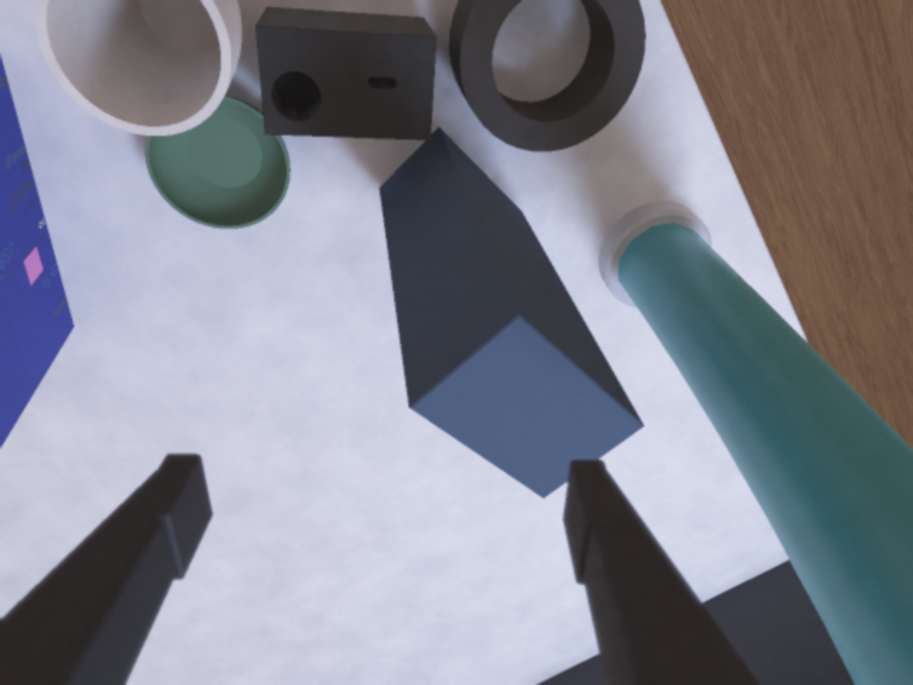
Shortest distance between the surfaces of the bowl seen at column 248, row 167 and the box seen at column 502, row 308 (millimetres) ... 62
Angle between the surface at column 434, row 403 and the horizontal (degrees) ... 0
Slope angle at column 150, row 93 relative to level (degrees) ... 86
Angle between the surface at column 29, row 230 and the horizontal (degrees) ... 90
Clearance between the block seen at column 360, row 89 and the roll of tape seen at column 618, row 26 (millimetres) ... 17
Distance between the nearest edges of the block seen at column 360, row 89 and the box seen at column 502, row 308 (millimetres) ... 18
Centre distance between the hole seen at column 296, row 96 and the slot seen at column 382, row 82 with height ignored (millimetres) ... 49
